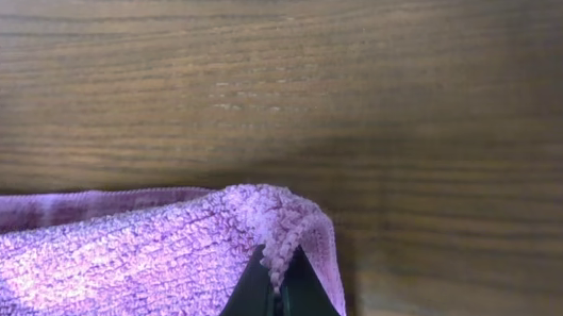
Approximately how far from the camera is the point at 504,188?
14.0 centimetres

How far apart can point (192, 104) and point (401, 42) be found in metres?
0.11

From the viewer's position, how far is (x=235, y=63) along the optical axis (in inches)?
7.11

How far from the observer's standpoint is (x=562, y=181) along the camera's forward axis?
13.6 centimetres

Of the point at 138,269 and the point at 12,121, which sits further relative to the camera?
the point at 12,121

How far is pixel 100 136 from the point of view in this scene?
0.19 metres

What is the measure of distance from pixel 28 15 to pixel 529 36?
0.29 meters

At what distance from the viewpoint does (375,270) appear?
145mm

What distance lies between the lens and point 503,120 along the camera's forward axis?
145mm

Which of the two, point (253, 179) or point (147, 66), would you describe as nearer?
point (253, 179)

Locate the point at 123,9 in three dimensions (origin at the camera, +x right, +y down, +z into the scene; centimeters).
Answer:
(-9.8, -9.2, 20.7)

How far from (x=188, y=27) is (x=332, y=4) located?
81 millimetres

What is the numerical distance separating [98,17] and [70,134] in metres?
0.08

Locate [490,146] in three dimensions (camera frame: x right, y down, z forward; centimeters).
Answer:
(8.6, -0.5, 14.4)

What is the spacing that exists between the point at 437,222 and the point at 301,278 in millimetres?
92

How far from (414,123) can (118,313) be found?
153mm

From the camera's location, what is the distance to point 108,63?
0.659 feet

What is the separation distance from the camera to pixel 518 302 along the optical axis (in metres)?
0.13

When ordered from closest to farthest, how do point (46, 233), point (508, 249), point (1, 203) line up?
point (508, 249), point (46, 233), point (1, 203)

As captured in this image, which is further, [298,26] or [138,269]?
[298,26]

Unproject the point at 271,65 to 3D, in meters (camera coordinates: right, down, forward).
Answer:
(-0.005, -0.048, 0.175)

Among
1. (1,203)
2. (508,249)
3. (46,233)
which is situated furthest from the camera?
(1,203)

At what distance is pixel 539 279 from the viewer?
131 mm
